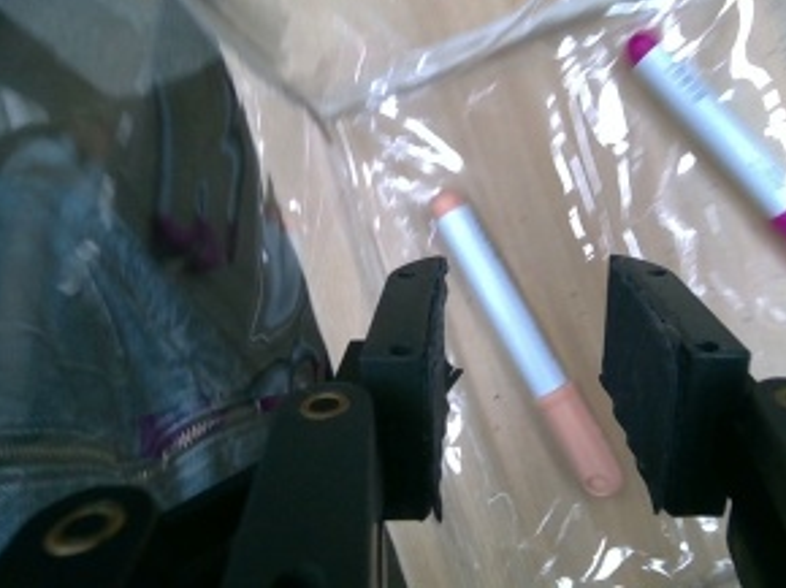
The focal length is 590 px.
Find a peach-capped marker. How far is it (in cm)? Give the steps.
Position in the image: (519, 340)
Edges: (440, 193), (611, 495)
Size in pixels = sqrt((611 - 440)**2 + (495 - 193)**2) = 347 px
True size ~ 14.2 cm
Distance = focal length * true size / size in pixels = 590 * 14.2 / 347 = 24.1 cm
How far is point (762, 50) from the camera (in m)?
0.239
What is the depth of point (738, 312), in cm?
23.5
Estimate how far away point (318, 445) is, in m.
0.060
